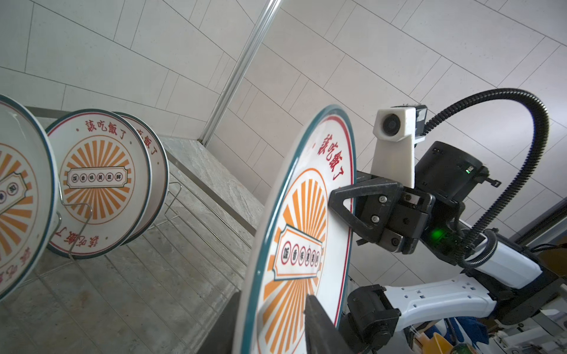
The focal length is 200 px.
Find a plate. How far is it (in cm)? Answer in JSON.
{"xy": [99, 148], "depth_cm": 26.9}
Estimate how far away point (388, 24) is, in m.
0.606
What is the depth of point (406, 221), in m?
0.211
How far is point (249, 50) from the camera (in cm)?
75.0
